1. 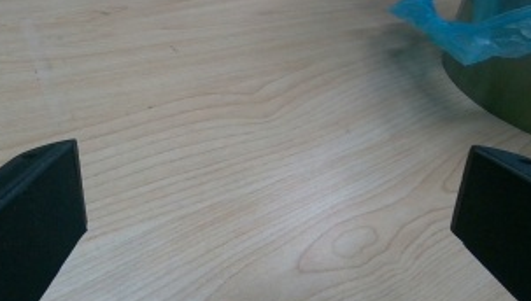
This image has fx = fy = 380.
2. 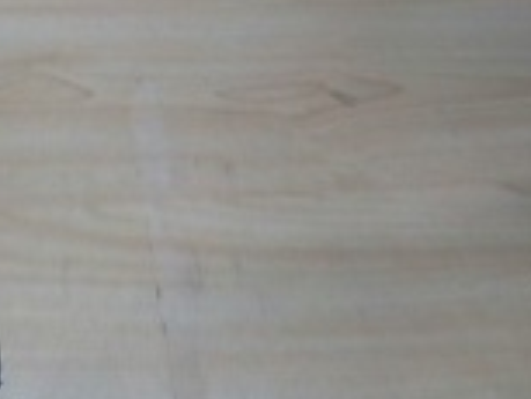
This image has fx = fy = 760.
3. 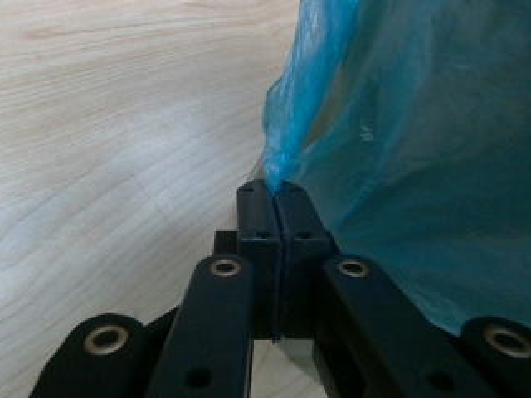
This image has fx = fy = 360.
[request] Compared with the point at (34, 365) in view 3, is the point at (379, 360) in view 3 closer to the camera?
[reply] yes
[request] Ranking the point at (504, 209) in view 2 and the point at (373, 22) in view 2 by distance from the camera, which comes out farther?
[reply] That would be the point at (373, 22) in view 2.
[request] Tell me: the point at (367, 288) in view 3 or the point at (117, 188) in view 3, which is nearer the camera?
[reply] The point at (367, 288) in view 3 is nearer.
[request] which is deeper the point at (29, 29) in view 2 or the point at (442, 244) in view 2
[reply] The point at (29, 29) in view 2 is farther.
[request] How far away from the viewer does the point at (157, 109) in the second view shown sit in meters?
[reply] Its depth is about 0.230 m.
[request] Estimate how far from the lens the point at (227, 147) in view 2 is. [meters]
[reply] 0.219 m from the camera.
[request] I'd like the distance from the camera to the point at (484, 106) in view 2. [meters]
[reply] Roughly 0.250 m.
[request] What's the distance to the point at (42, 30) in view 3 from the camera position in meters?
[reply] Approximately 0.198 m.
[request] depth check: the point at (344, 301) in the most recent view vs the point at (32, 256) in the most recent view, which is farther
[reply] Farther: the point at (32, 256) in the most recent view
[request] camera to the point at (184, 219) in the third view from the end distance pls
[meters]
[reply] Looks like 0.176 m.
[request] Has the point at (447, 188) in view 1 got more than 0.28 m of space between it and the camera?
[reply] no
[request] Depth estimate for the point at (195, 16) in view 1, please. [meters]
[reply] Around 0.330 m.
